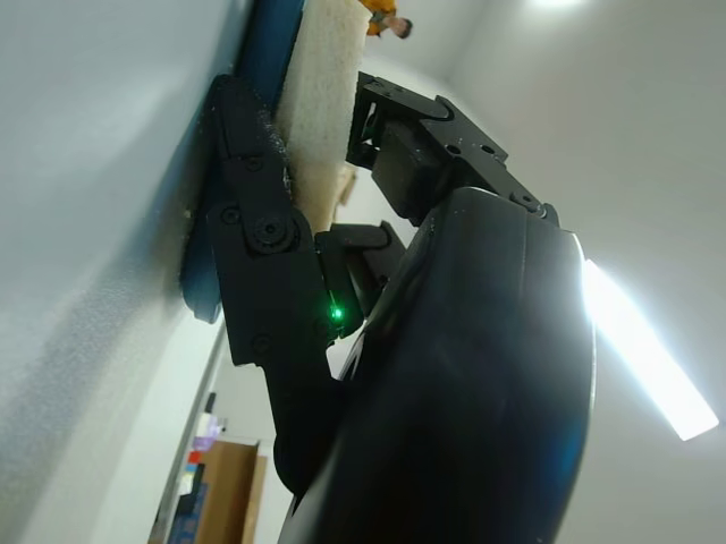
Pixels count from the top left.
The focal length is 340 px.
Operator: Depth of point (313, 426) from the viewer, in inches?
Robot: 2.7
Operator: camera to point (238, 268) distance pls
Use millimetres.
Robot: 75
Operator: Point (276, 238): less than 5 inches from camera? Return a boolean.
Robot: True
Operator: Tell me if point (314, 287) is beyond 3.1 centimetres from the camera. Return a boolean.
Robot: True
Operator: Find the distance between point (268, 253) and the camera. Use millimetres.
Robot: 76
